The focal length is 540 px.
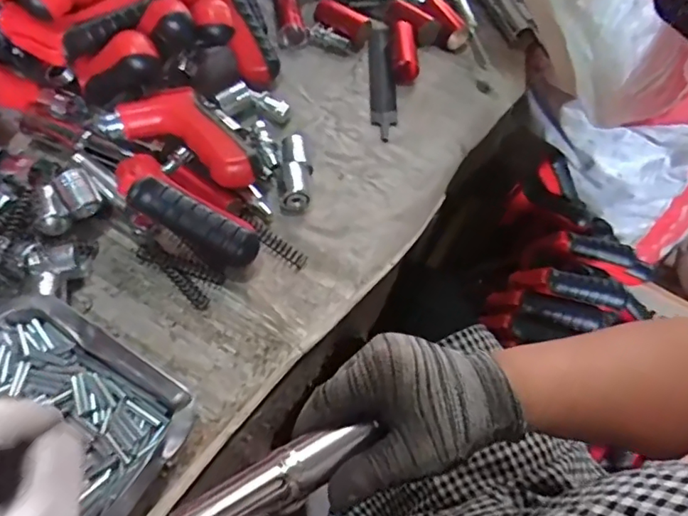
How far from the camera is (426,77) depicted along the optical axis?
0.577 meters

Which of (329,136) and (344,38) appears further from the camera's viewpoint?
(344,38)

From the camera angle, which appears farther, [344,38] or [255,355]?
[344,38]

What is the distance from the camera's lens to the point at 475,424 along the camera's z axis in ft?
0.969

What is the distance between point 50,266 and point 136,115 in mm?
144

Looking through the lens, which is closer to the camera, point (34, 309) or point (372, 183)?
point (34, 309)

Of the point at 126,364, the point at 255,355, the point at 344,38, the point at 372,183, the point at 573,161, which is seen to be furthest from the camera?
the point at 573,161

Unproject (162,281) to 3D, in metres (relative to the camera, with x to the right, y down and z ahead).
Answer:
(-0.149, 0.019, 0.443)

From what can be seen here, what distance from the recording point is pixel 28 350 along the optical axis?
0.389 meters

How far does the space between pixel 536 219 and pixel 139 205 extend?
1.832 feet

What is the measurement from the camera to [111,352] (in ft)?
1.245

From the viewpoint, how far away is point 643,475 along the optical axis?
27.4 cm

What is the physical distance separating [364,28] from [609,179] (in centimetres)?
39.6

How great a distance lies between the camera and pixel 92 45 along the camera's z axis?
0.497m

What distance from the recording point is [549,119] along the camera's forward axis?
0.739 meters

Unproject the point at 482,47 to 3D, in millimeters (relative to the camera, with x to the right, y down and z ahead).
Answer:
(158, -240, 611)

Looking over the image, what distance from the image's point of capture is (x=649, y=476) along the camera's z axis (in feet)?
0.886

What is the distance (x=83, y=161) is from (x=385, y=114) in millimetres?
288

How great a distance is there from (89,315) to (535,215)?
0.592 metres

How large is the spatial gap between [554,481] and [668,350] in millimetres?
198

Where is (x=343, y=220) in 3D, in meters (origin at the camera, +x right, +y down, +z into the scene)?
(0.000, -0.033, 0.478)

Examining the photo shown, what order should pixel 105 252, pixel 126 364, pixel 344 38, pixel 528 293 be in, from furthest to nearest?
1. pixel 528 293
2. pixel 344 38
3. pixel 105 252
4. pixel 126 364

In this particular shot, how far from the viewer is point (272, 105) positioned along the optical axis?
1.748 feet
